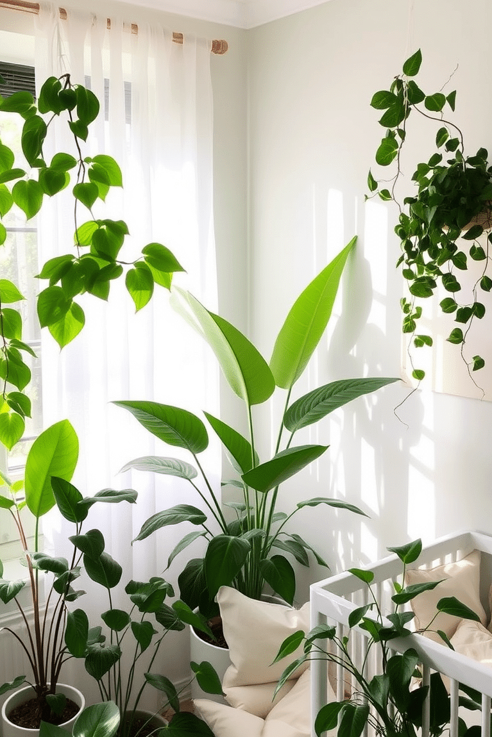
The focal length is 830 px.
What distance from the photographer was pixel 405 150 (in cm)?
260

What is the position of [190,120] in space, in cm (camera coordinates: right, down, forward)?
(-19, -85, 288)

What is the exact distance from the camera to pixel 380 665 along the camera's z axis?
7.03 feet

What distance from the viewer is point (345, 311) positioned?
2851 millimetres

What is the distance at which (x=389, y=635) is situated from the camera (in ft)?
5.76

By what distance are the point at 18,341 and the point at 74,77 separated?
3.18 ft

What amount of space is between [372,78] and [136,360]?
3.90 ft

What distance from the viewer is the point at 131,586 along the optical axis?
91.3 inches

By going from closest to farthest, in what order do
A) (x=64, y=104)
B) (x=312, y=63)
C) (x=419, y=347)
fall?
1. (x=64, y=104)
2. (x=419, y=347)
3. (x=312, y=63)

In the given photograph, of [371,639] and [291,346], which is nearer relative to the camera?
[371,639]

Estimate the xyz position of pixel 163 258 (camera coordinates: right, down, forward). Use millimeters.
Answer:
(-194, -258, 1955)

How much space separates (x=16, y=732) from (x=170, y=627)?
1.82ft

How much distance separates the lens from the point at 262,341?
10.6 feet

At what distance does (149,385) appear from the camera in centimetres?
283

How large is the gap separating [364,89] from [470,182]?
0.72m

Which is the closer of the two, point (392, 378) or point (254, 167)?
point (392, 378)

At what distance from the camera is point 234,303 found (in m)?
3.24

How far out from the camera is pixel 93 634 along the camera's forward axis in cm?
236

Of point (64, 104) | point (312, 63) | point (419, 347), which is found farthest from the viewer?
point (312, 63)

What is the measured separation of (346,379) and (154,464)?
0.68 m

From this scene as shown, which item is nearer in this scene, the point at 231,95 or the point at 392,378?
the point at 392,378

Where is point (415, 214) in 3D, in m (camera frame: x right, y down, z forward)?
(0.45, -0.41, 2.24)

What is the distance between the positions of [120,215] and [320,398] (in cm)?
89
